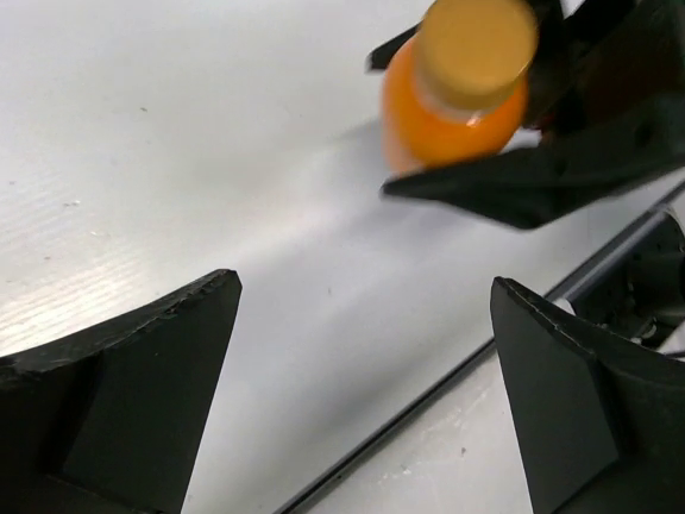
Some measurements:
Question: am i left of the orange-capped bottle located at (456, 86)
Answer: yes

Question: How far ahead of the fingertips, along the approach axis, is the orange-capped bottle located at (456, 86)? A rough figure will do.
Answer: approximately 0.06 m

